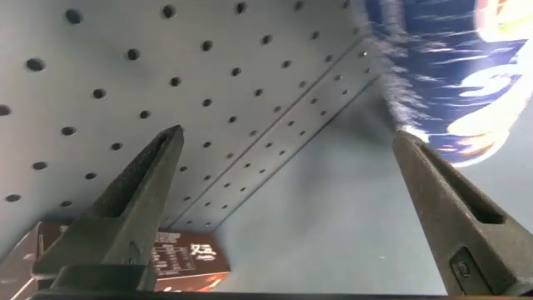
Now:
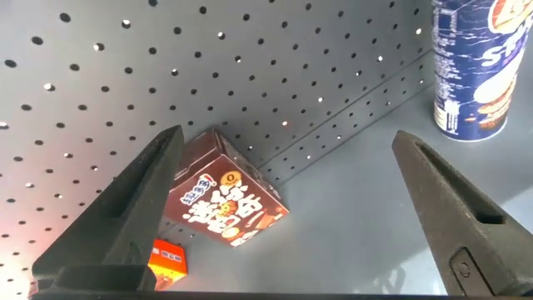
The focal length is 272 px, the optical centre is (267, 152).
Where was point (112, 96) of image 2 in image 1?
out of view
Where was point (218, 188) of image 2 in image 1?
out of view
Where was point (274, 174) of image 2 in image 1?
[199, 223]
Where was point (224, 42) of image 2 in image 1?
out of view
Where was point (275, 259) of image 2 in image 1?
out of view
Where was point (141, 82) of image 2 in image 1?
out of view
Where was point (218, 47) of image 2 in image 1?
out of view
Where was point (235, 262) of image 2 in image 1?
out of view
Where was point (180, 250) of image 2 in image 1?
out of view
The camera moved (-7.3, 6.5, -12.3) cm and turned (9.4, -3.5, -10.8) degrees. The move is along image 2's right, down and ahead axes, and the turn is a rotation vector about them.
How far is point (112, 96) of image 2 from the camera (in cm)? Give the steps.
In image 1: out of view, so can't triangulate
Depth ≈ 22.2 cm
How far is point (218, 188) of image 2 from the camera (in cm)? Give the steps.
In image 1: out of view, so can't triangulate
Depth ≈ 27.1 cm
